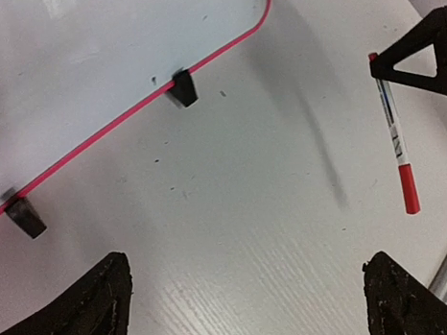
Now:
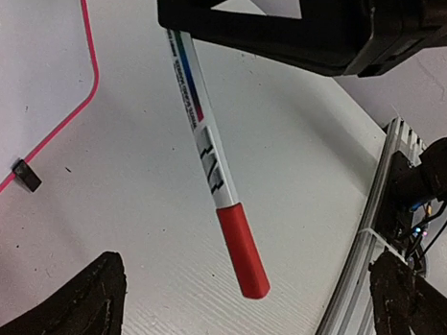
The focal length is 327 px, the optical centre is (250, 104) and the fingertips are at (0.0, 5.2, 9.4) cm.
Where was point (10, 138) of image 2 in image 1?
[181, 44]
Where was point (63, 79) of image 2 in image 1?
out of view
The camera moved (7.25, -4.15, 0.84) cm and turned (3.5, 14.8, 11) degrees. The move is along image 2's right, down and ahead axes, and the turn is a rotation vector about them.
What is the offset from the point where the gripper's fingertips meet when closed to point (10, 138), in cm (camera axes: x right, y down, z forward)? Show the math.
Same point in image 1: (181, 44)
Lens distortion: too large to triangulate
Depth ≈ 20.5 cm
Right of the camera ≈ -18.6 cm
Down from the camera ≈ 2.7 cm
From the fingertips = (right, down, depth) − fingertips = (-18.6, 2.7, 20.5) − (0.0, 5.2, 9.4) = (-18.6, -2.5, 11.1) cm
Is that point where the fingertips would close? no
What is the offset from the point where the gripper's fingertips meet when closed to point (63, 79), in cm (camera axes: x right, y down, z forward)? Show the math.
Same point in image 1: out of view, so can't triangulate
Depth ≈ 25.2 cm
Right of the camera ≈ -16.2 cm
Down from the camera ≈ -2.2 cm
From the fingertips = (right, down, depth) − fingertips = (-16.2, -2.2, 25.2) − (0.0, 5.2, 9.4) = (-16.2, -7.4, 15.8) cm
Is that point where the fingertips would close? no
